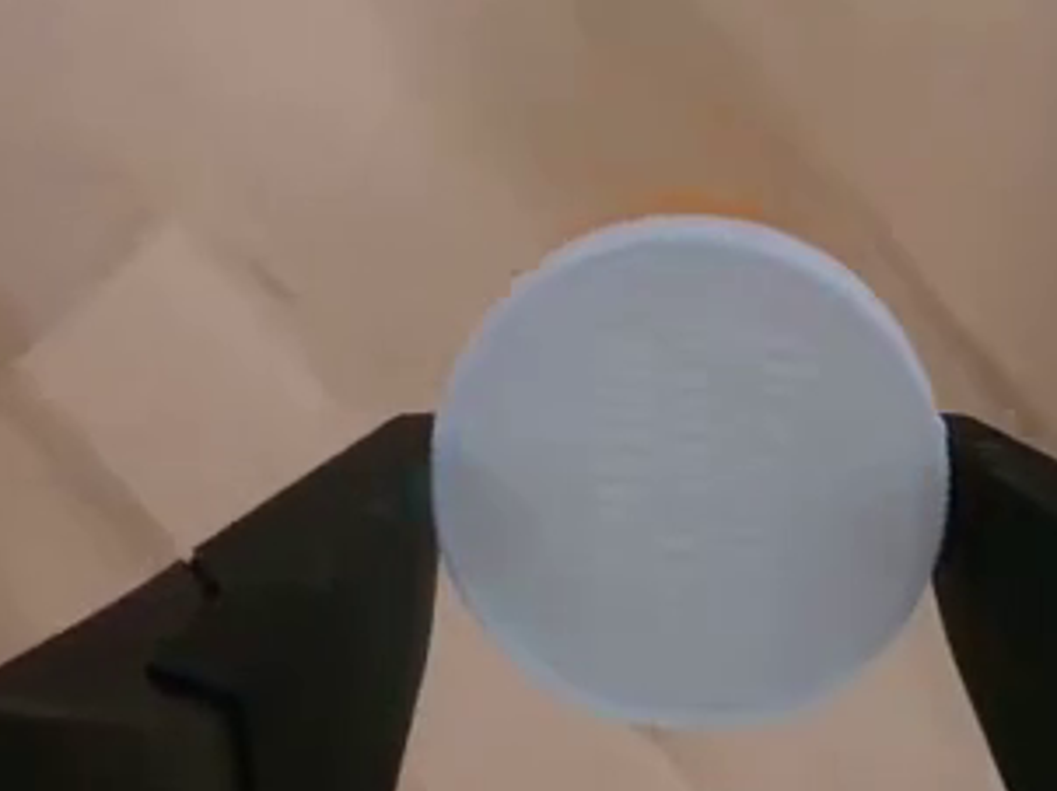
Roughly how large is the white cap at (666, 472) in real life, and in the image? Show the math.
True span ~ 4.3 cm
Edges: (435, 472), (946, 472)
Apparent span = 946 - 435 = 511 px
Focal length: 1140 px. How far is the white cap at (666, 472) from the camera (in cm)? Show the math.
Depth = focal length * true span / apparent span = 1140 * 4.3 / 511 = 9.6 cm
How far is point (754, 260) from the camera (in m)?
0.091
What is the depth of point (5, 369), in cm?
20.0
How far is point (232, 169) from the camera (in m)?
0.193
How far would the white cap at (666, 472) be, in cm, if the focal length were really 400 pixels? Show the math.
Depth = focal length * true span / apparent span = 400 * 4.3 / 511 = 3.4 cm
